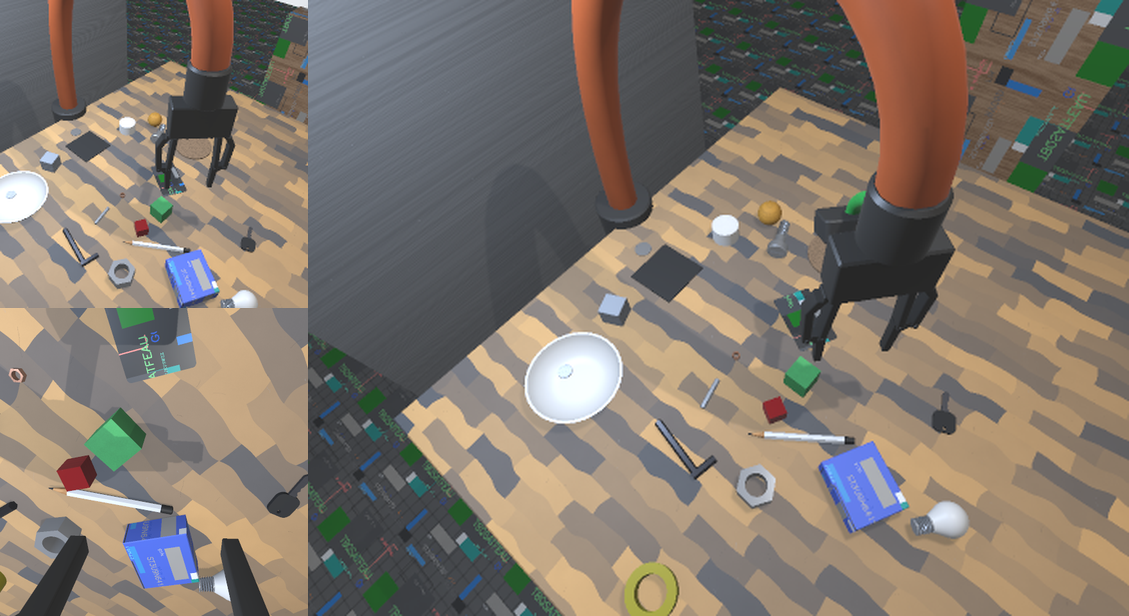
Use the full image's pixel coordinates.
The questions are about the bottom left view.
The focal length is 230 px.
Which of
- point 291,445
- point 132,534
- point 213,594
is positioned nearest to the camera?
point 291,445

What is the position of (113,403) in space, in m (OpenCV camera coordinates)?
(-0.032, -0.048, 0.189)

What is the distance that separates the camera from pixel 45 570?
0.30 meters

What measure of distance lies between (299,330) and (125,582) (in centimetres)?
31.6

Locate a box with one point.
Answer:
(162, 552)

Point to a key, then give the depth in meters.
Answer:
(287, 499), 0.214 meters

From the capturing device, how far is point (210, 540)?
25.3 cm

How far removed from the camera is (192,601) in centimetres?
30.8

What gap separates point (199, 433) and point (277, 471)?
3.25 inches

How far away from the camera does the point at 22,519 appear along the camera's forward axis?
25.9 centimetres

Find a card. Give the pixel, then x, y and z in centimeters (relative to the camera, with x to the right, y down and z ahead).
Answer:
(152, 341), at (-0.1, -8.6, 16.5)

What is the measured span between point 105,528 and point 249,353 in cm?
21.5

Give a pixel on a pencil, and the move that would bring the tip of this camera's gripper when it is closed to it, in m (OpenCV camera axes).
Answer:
[116, 500], offset (-0.036, -0.002, 0.117)

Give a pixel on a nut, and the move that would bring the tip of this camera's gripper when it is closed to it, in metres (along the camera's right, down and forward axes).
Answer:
[14, 376], offset (-0.106, -0.106, 0.074)

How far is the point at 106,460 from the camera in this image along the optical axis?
180 mm

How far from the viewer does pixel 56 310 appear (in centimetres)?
16.3

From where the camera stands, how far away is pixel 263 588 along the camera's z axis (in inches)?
11.20

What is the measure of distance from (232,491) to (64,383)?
0.573 feet

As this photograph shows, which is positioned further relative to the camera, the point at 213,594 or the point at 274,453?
the point at 213,594

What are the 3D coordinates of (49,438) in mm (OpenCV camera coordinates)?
(-91, -21, 209)

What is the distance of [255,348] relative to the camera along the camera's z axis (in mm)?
161

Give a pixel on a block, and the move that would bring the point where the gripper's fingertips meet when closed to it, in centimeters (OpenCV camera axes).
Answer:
(116, 440), offset (-2.7, -5.6, 6.1)

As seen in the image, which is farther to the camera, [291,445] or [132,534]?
[132,534]
